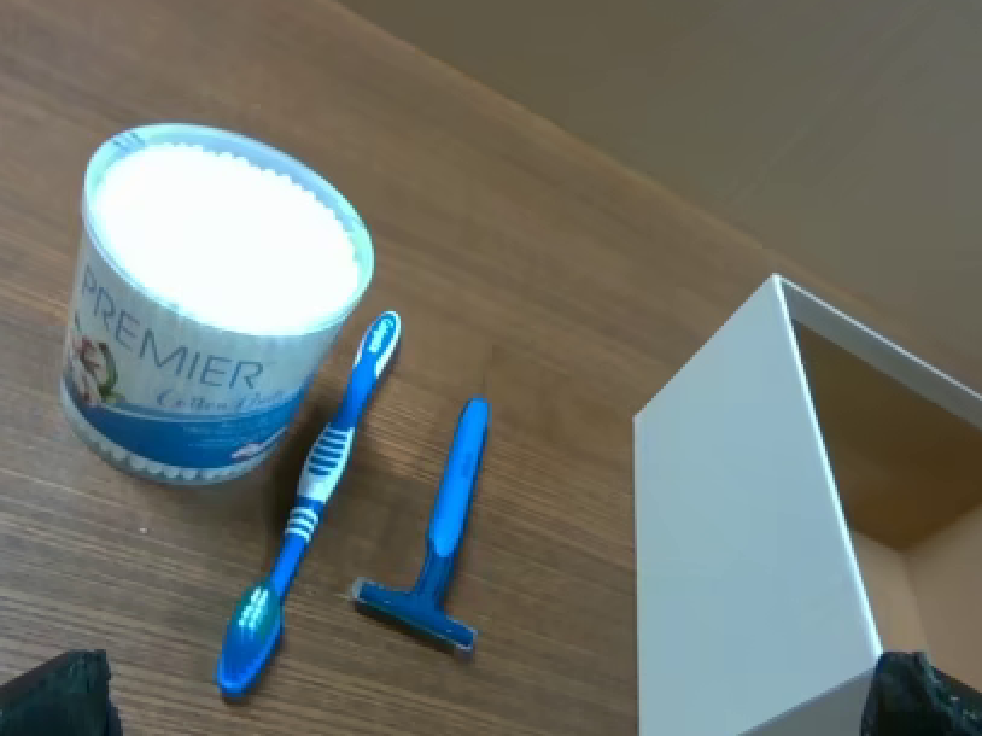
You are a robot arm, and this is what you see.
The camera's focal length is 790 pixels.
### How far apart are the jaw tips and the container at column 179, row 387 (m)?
0.15

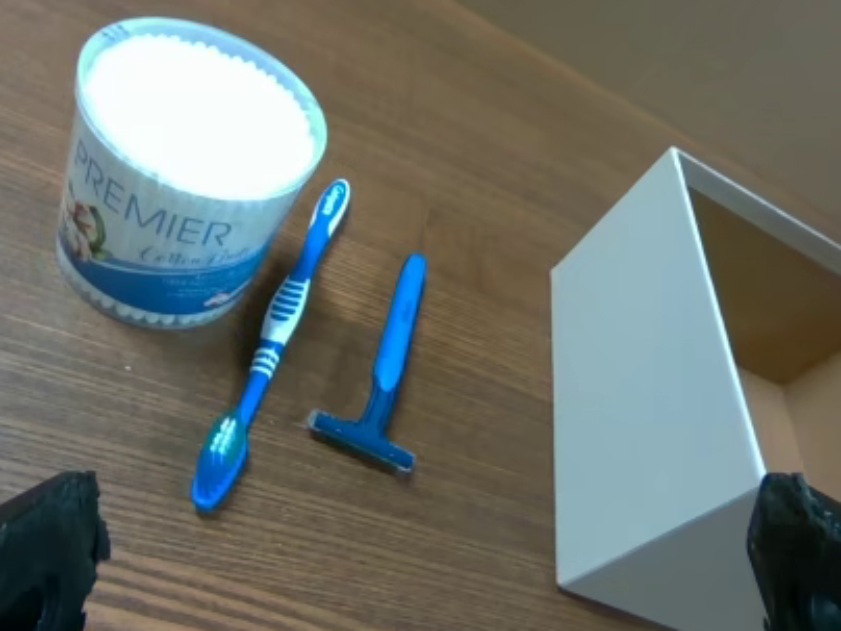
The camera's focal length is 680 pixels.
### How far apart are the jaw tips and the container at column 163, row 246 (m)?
0.15

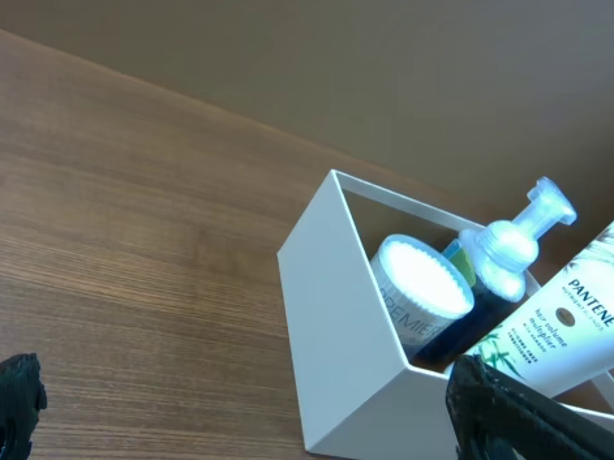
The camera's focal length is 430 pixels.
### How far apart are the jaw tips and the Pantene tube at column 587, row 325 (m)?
0.27

